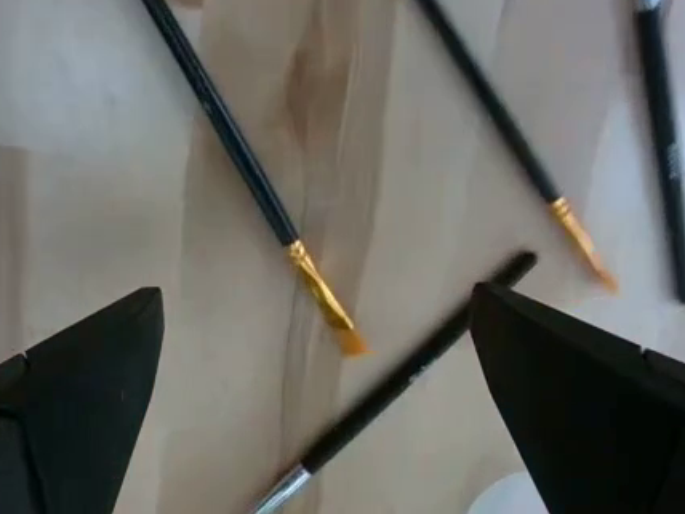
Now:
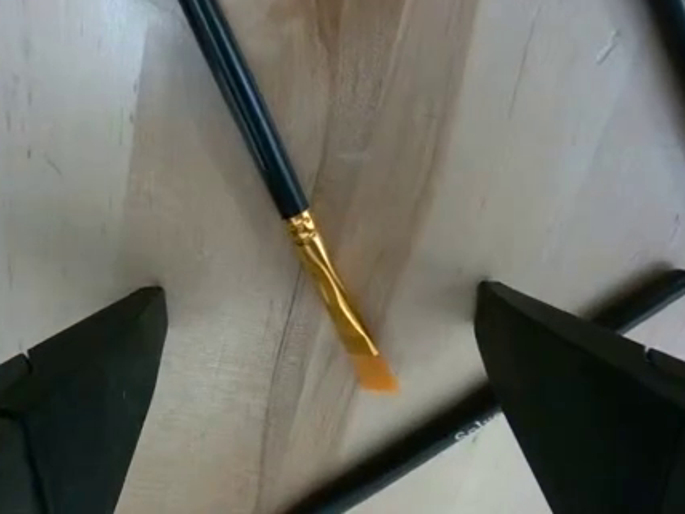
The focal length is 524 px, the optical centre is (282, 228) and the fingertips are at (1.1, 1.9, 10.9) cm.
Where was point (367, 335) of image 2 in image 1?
[347, 316]
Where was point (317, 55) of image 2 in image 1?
[295, 146]
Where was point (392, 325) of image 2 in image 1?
[361, 307]
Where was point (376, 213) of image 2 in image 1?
[343, 237]
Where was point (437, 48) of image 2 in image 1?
[366, 136]
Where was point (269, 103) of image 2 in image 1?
[269, 175]
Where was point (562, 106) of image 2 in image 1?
[443, 160]
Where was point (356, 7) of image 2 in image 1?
[316, 117]
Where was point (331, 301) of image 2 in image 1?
[320, 297]
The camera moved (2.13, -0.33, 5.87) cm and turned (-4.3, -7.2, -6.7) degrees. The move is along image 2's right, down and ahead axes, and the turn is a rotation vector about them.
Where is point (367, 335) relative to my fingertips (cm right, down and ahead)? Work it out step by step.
In image 1: (347, 316)
Lens distortion: small
With the camera's turn undone = (347, 316) rotated by (4.3, 7.2, 6.7) degrees = (405, 288)
Parallax in y = 288 − 335 = -47 px
Pixels from centre = 288 − 228 = 60 px
Depth = (focal length × move down − pixels from centre × move ahead) ÷ parallax = (524 × (-0.33) − 60 × 5.87) ÷ (-47) = (-172.92 − 352.2) ÷ (-47) = -525.12 ÷ (-47) = 11.2 cm
Right of the camera = (x − centre x) × depth ÷ focal length = (367 − 282) × 11.2 ÷ 524 = 1.8 cm
Down from the camera = (y − centre y) × depth ÷ focal length = (335 − 228) × 11.2 ÷ 524 = 2.3 cm
Offset = (right, down, depth) − fingertips = (1.8, 2.3, 11.2) − (1.1, 1.9, 10.9) = (0.7, 0.4, 0.3) cm
Between the fingers? yes
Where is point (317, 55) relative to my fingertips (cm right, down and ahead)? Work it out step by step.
In image 1: (295, 146)
Lens distortion: small
With the camera's turn undone = (295, 146) rotated by (4.3, 7.2, 6.7) degrees = (374, 110)
Parallax in x = 374 − 317 = 57 px
Pixels from centre = 374 − 282 = 92 px
Depth = (focal length × move right − pixels from centre × move ahead) ÷ parallax = (524 × 2.13 − 92 × 5.87) ÷ 57 = (1116.12 − 540.04) ÷ 57 = 576.08 ÷ 57 = 10.1 cm
Right of the camera = (x − centre x) × depth ÷ focal length = (317 − 282) × 10.1 ÷ 524 = 0.7 cm
Down from the camera = (y − centre y) × depth ÷ focal length = (55 − 228) × 10.1 ÷ 524 = -3.3 cm
Offset = (right, down, depth) − fingertips = (0.7, -3.3, 10.1) − (1.1, 1.9, 10.9) = (-0.4, -5.2, -0.8) cm
Between the fingers? no
